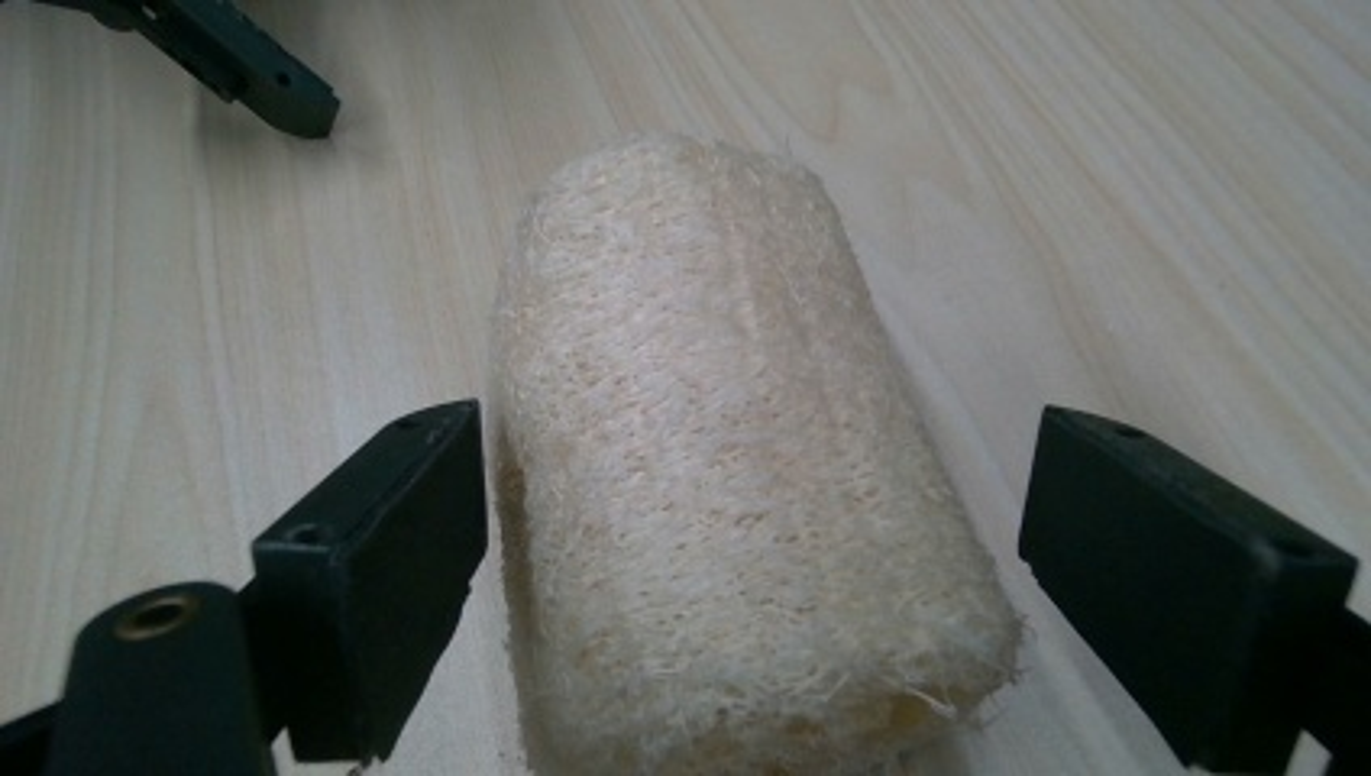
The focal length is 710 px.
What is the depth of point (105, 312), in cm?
16.6
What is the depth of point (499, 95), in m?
0.192
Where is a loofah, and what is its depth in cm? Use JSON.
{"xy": [764, 628], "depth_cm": 6.9}
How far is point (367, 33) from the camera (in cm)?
20.7
